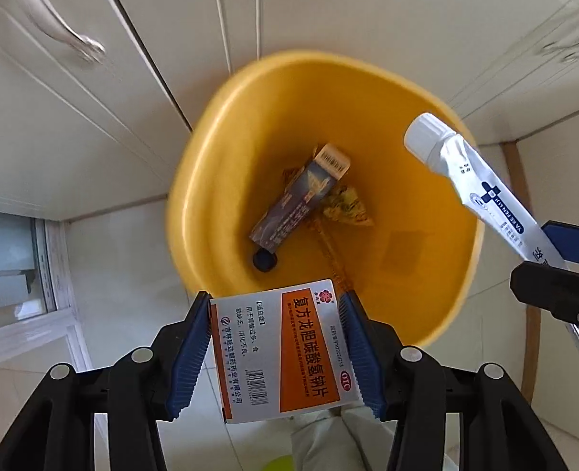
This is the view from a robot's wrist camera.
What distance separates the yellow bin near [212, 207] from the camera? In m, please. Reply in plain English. From where the picture was taken, the yellow bin near [212, 207] is about 0.237 meters away.
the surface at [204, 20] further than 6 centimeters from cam Yes.
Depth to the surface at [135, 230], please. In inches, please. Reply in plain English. The surface at [135, 230] lies at roughly 25.1 inches from the camera.
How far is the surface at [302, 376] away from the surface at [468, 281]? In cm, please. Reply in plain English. Taking depth into account, the surface at [302, 376] and the surface at [468, 281] are 15.7 centimeters apart.
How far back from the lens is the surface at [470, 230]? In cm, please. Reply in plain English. Seen from the camera, the surface at [470, 230] lies at a depth of 19.7 centimeters.
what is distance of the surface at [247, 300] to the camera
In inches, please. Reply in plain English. The surface at [247, 300] sits 4.3 inches from the camera.
